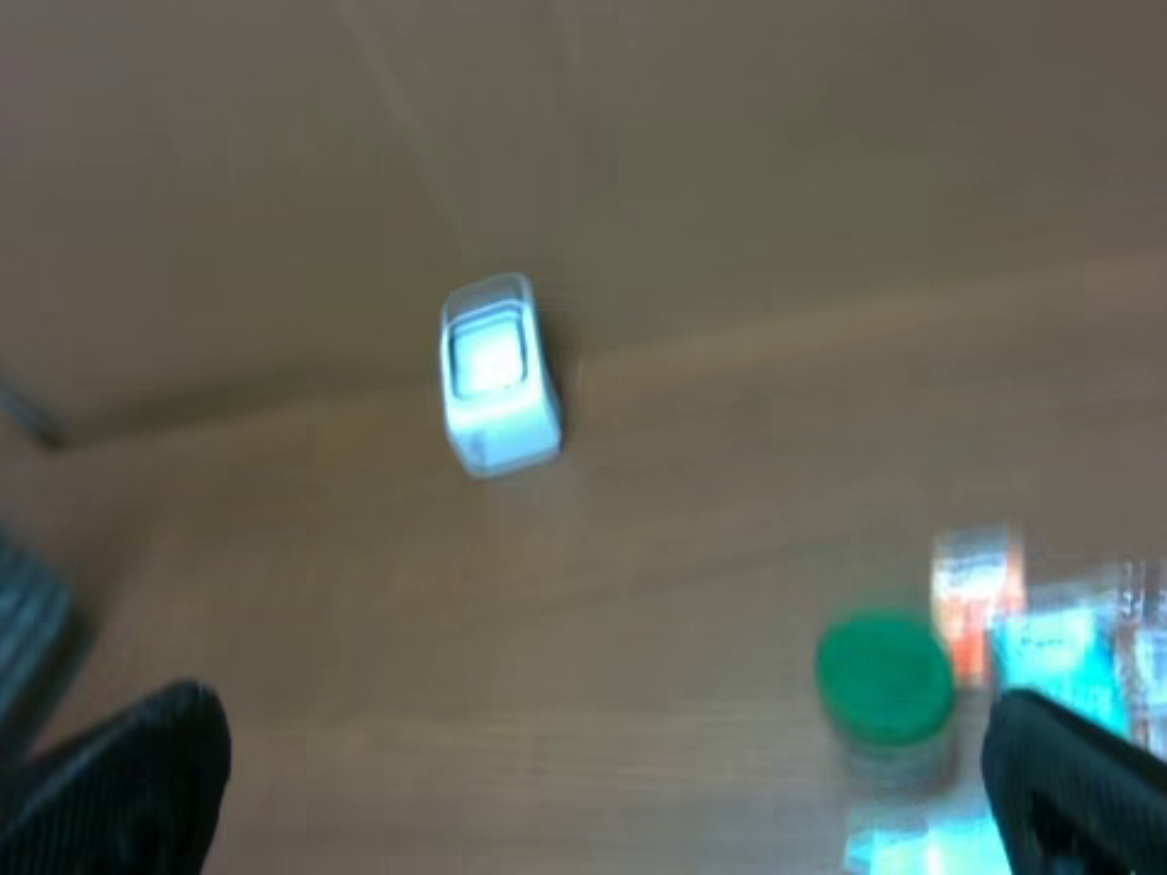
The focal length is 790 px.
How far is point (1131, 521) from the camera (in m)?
0.474
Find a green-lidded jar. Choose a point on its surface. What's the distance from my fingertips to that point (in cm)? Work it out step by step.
Where the fingertips would meet: pixel (609, 723), depth ≈ 9.5 cm
Green-lidded jar: pixel (886, 669), depth ≈ 37.8 cm
Ahead = object depth - fingertip depth = 37.8 - 9.5 = 28.3 cm
Right of the fingertips ≈ 13.3 cm
Down from the fingertips ≈ 7.9 cm
Straight-line distance = √(ahead² + right² + down²) = √(28.3² + 13.3² + 7.9²) = 32.3 cm
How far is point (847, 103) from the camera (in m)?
0.577
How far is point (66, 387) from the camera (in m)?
0.961
